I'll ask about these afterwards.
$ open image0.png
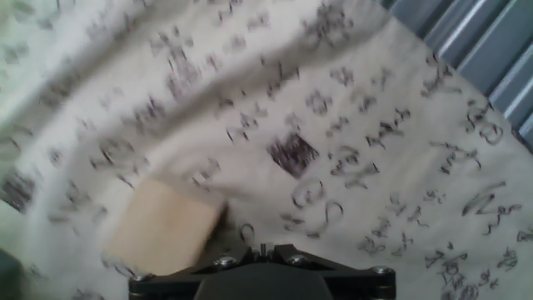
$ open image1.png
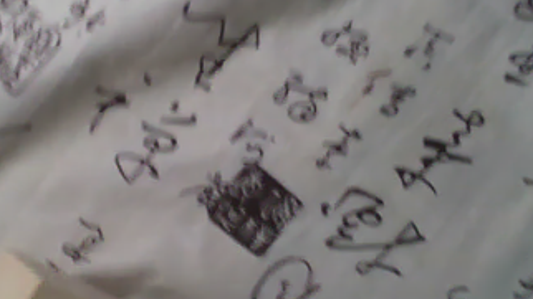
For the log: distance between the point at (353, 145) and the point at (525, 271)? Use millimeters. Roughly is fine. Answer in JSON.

{"result_mm": 90}

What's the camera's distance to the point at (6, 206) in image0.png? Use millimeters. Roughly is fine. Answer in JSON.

{"result_mm": 306}

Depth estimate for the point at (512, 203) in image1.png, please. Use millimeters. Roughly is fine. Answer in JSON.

{"result_mm": 328}

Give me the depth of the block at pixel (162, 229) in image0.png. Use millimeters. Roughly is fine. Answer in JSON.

{"result_mm": 257}

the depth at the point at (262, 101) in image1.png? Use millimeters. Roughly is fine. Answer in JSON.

{"result_mm": 313}

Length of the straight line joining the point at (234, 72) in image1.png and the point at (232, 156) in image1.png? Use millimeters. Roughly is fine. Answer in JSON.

{"result_mm": 35}

